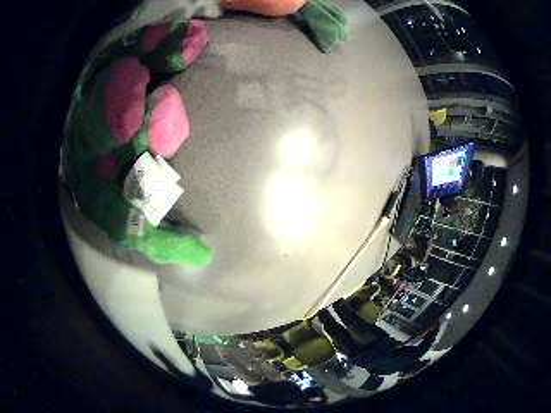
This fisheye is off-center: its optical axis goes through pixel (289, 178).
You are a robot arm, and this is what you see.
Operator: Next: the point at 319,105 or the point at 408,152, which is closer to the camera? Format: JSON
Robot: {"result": "point at 319,105"}
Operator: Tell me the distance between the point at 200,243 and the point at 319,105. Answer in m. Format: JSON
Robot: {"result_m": 0.153}
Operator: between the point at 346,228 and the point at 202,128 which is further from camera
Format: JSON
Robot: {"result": "point at 346,228"}
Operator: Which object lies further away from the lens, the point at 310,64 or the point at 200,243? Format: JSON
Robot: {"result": "point at 310,64"}
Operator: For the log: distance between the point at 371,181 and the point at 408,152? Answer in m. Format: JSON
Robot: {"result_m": 0.246}
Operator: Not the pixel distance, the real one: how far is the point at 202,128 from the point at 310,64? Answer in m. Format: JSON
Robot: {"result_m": 0.124}
